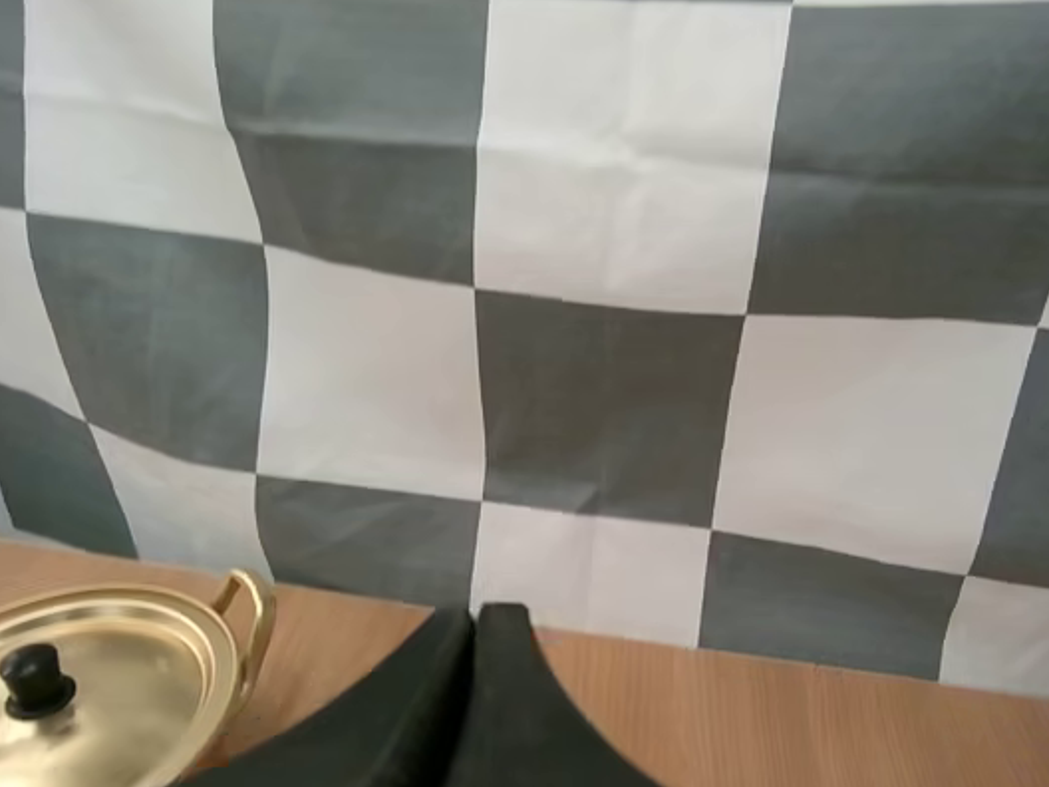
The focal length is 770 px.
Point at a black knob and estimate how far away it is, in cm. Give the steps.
Pixel: (38, 686)
Edge pixels: (30, 644), (44, 716)
Size in pixels = √((44 − 30)² + (716 − 644)²) = 73 px
True size ≈ 3.3 cm
Depth = focal length × true size / size in pixels = 770 × 3.3 / 73 = 34.8 cm
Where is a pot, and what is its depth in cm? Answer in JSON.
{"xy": [74, 704], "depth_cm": 35.4}
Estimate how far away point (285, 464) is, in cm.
53.2
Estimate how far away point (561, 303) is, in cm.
44.6
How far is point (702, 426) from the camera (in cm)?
47.7
